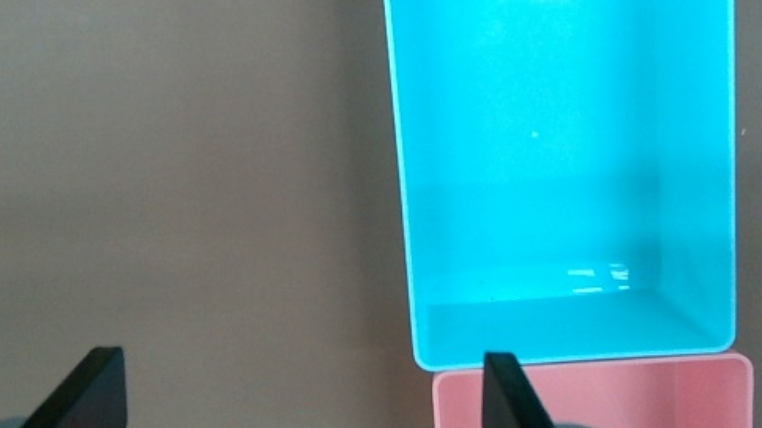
To be in line with the blue bin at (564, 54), the fingertips should slide 7.9 inches right.
The depth of the blue bin is 20.9 inches.
